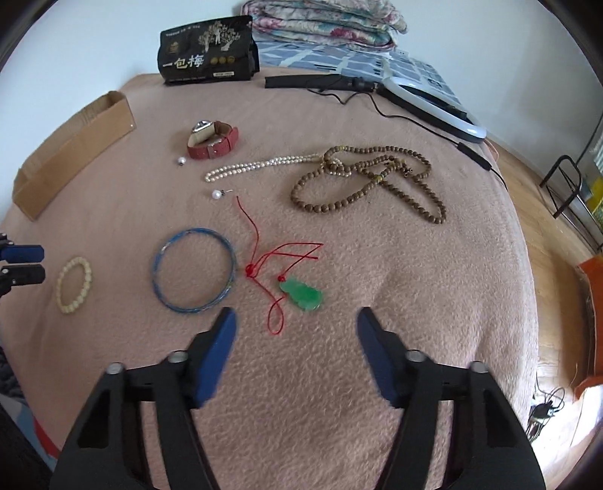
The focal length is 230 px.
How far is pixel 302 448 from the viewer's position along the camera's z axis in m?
0.103

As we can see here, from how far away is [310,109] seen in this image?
298mm

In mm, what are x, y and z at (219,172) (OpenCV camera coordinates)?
(-77, -79, 215)

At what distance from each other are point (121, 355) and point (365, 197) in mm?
244

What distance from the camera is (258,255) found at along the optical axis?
0.555 feet

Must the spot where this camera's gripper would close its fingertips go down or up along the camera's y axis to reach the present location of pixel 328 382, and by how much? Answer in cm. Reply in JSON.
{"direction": "down", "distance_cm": 4.5}

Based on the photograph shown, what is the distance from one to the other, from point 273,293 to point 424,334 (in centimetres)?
11.4

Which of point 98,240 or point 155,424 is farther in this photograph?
point 98,240

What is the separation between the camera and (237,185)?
20.5cm

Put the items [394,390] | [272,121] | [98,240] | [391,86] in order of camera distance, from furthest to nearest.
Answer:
[391,86] → [272,121] → [98,240] → [394,390]

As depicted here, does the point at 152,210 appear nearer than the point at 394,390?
No

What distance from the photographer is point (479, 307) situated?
0.152 m

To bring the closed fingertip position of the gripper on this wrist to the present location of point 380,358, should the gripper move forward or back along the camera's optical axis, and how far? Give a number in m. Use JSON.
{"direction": "back", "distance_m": 0.049}

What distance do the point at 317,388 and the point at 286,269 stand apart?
8.4cm

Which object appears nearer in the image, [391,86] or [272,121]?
[272,121]

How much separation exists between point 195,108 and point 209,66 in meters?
0.153

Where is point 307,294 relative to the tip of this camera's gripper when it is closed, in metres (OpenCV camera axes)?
(0.007, -0.007, 0.026)

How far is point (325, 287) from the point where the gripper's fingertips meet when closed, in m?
0.037

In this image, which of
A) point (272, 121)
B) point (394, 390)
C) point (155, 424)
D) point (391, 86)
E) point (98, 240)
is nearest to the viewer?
point (394, 390)

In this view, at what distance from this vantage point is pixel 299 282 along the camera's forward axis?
0.160 m

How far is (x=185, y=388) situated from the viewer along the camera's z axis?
6.1 cm

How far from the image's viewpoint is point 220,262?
0.165 meters

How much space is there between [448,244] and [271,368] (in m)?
0.182

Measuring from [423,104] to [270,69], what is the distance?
33.7cm

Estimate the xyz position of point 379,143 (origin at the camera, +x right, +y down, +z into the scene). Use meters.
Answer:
(0.105, -0.136, 0.258)

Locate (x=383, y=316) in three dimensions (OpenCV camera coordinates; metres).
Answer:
(0.061, 0.046, 0.150)

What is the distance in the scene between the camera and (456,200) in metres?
0.213
